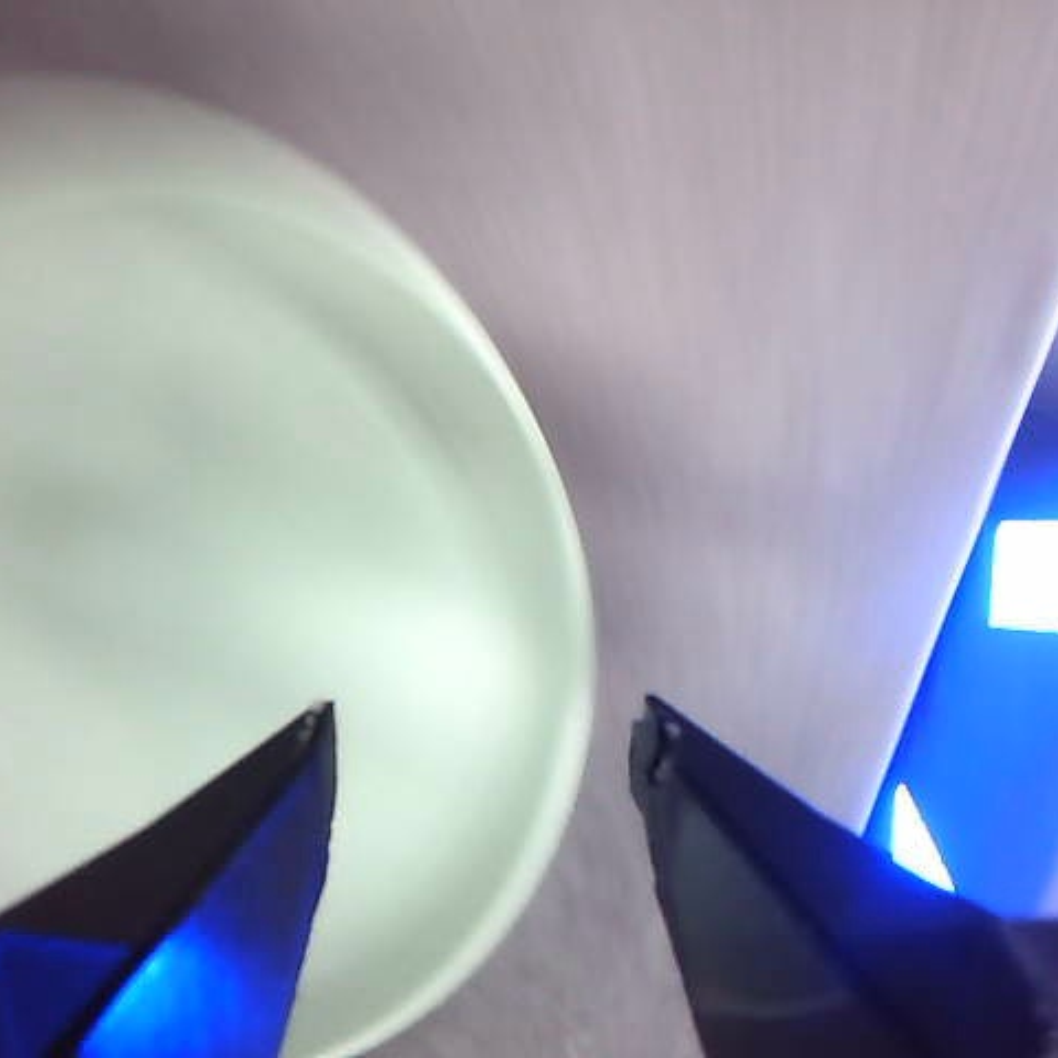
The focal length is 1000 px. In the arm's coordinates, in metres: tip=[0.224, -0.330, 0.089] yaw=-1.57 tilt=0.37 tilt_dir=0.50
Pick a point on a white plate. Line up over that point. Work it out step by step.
White plate: at (155, 457)
Where the gripper would land: (556, 644)
Gap right in the picture ≈ -0.087 m
Gap up in the picture ≈ 0.041 m
Picture right, in the arm's axes = (cos(yaw), sin(yaw)) = (cos(-1.57), sin(-1.57)) = (0.001, -1.000)
Picture up, in the arm's axes = (-sin(yaw), cos(yaw)) = (1.000, 0.001)
Move = gap right × picture right + gap up × picture up = -0.087 × (0.001, -1.000) + 0.041 × (1.000, 0.001) = (0.041, 0.087) m
Target = tip + move = (0.224, -0.330) + (0.041, 0.087) = (0.265, -0.243) m
Distance to move = √(0.041² + 0.087²) = 0.096 m
Lined up already (within 0.02 m)? 0.096 ≥ 0.02, so no
